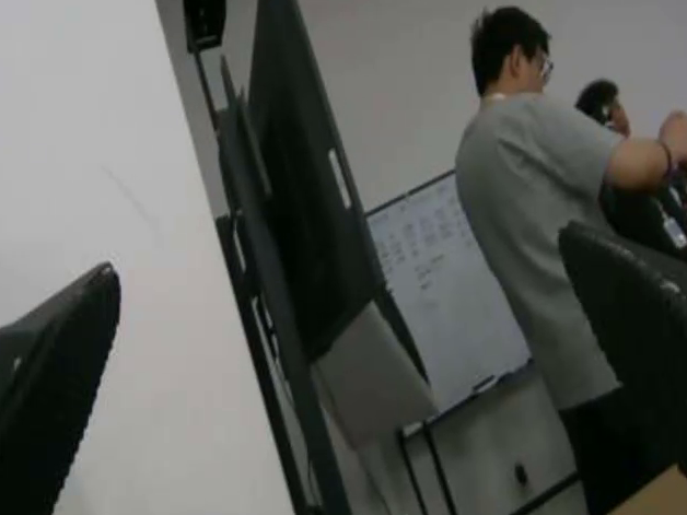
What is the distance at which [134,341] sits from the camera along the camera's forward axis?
79.7 cm

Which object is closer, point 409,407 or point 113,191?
point 113,191

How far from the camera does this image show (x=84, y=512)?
2.426ft

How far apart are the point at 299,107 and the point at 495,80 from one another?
35.88 inches

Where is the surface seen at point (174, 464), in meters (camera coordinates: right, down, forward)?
(-0.253, 0.231, 0.781)

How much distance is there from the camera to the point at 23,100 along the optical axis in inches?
32.26

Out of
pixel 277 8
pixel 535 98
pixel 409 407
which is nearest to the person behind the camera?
pixel 277 8

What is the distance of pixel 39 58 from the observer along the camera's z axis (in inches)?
32.99

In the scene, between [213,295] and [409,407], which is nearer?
[213,295]

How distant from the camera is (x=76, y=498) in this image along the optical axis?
2.412ft

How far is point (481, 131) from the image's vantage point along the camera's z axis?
1.553 metres

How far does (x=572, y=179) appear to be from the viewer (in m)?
1.447

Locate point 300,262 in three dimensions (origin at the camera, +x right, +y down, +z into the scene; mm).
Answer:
(-85, 8, 1018)

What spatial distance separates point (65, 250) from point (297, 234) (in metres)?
0.411

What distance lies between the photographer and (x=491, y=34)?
5.345ft

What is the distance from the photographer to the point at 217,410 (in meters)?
0.811

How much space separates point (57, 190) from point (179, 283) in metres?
0.229

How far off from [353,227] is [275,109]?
286 mm

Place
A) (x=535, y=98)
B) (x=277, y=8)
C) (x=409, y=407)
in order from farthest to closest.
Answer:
1. (x=409, y=407)
2. (x=535, y=98)
3. (x=277, y=8)

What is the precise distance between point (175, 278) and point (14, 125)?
0.329 metres

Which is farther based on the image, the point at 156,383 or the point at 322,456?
the point at 322,456

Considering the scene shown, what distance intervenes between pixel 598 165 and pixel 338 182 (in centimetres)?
86.2

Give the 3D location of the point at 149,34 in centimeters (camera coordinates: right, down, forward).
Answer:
(-34.4, -29.6, 89.2)
